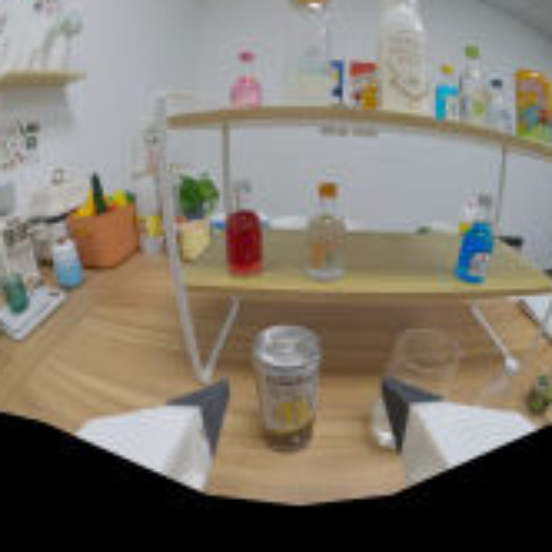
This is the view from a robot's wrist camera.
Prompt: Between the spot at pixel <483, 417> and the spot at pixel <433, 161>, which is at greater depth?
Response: the spot at pixel <433, 161>

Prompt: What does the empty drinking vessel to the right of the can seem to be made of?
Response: Clear glass or plastic

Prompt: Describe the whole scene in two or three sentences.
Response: A wooden work surface holds a two-tier shelf lined with colourful bottles, with a can and a clear glass in front of it. To the left are a plant, an orange container with yellow and green items, and some other household things. Two gripper jaws reach in from the bottom of the view.

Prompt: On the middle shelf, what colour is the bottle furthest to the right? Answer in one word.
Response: Blue

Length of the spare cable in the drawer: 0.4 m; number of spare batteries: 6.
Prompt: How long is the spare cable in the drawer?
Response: The spare cable in the drawer is 0.4 m long.

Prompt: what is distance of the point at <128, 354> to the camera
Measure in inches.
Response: Maybe 16.3 inches.

